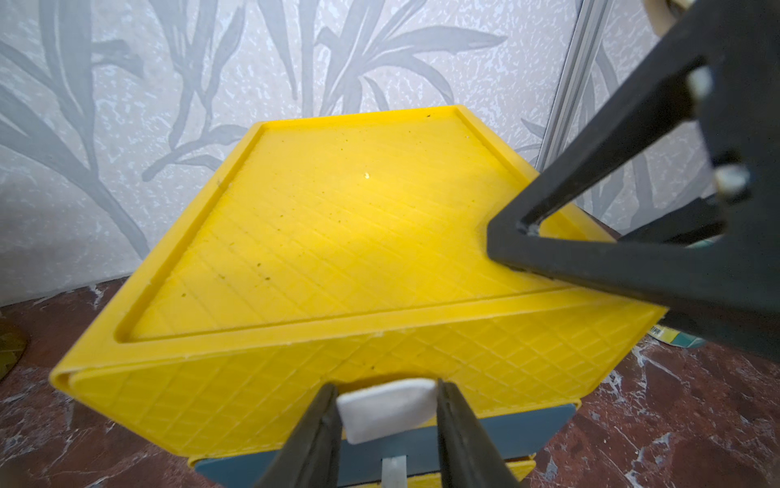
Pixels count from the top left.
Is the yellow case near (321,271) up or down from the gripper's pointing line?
Move the gripper up.
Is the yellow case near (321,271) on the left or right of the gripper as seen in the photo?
left
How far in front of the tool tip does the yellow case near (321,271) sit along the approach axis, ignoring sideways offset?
27 mm along the approach axis.
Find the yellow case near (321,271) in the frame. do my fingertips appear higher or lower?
The fingertips are lower in the frame.
